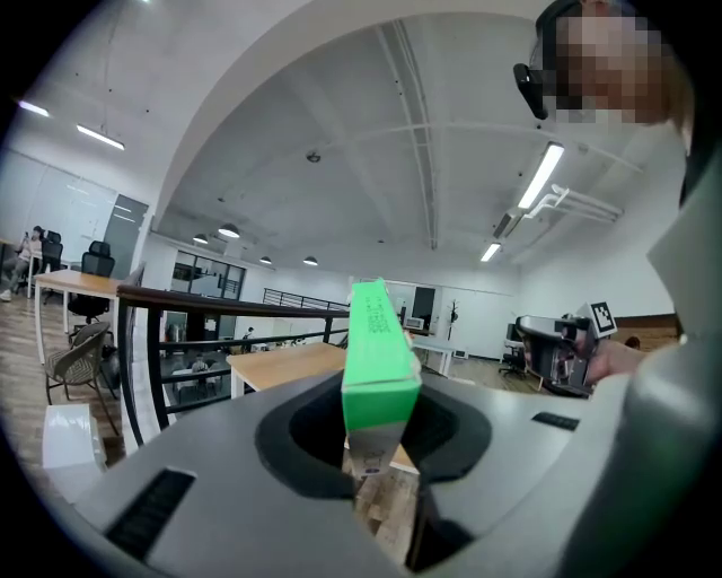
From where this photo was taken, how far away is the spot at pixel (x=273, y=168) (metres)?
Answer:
2.829
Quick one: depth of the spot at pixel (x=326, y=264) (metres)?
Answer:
6.512
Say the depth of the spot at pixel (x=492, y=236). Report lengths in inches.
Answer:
147.2
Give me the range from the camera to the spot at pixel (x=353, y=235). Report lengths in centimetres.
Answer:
561.2
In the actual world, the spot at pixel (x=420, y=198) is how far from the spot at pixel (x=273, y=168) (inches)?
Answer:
123.3
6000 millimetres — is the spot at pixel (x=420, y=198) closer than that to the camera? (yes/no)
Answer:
Yes
